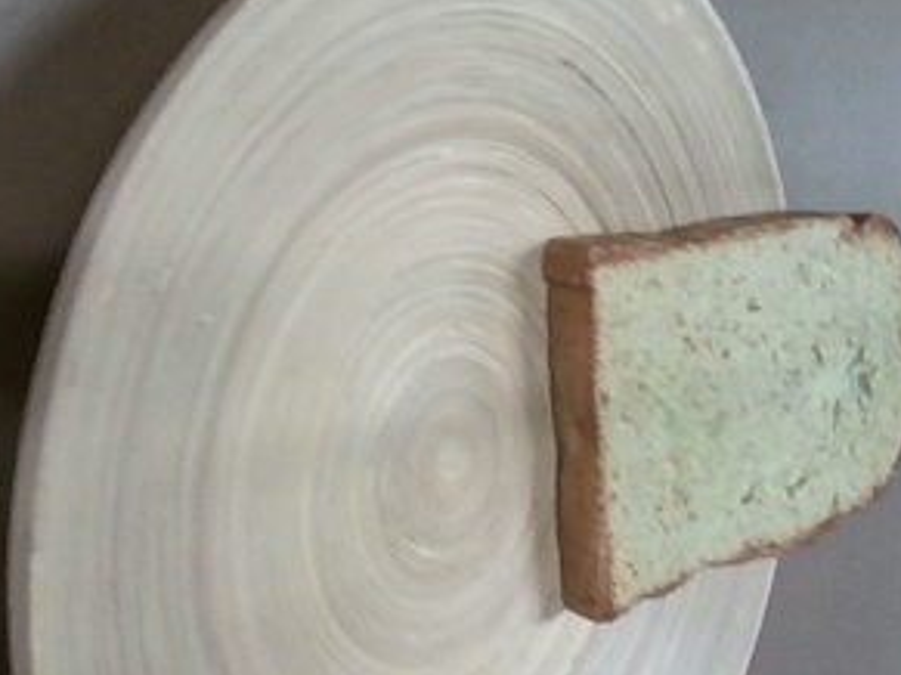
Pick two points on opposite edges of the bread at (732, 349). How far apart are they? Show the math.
Physical size ~ 11.0 cm
Edge pixels: (725, 218), (745, 561)
Size in the image = sqrt((745 - 725)**2 + (561 - 218)**2) = 344 px
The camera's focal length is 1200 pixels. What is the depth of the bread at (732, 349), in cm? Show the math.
Distance from the camera = focal length * physical size / size in the image = 1200 * 11.0 / 344 = 38.4 cm
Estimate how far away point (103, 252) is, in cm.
21.2
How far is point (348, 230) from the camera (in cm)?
28.7
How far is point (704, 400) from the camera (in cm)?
36.4
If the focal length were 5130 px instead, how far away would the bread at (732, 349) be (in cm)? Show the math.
Distance from the camera = focal length * physical size / size in the image = 5130 * 11.0 / 344 = 164.0 cm
